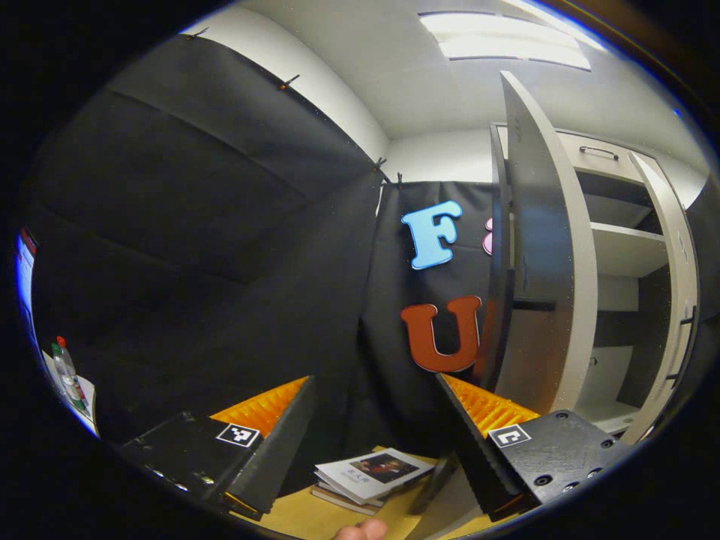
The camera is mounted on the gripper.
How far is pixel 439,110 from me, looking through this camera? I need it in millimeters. Its depth is about 1450 mm.
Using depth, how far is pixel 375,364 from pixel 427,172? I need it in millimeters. That's roughly 1497 mm.
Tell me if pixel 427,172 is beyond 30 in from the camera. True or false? true
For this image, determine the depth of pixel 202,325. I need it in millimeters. Estimated at 518 mm.
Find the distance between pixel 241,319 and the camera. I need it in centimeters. Maybe 60.4 cm.
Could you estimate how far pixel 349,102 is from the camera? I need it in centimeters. About 134.4 cm.
